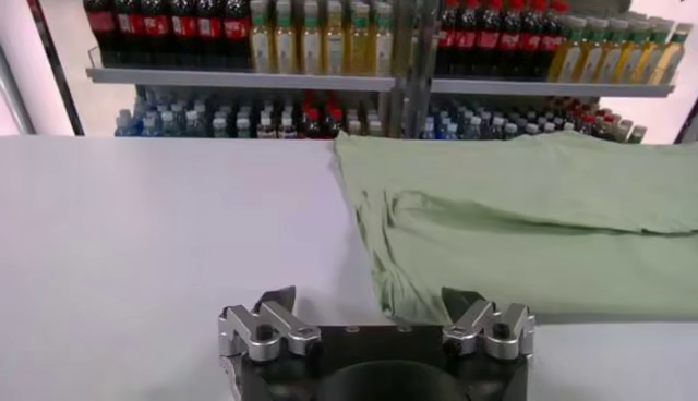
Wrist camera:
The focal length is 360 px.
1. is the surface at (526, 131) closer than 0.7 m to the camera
nope
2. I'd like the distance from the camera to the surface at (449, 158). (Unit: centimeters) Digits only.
43.3
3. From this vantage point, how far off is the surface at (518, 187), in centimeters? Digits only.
37.7
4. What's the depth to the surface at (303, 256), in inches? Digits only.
10.6
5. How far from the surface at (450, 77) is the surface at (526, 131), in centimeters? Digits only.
36.0
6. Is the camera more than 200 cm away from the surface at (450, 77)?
nope
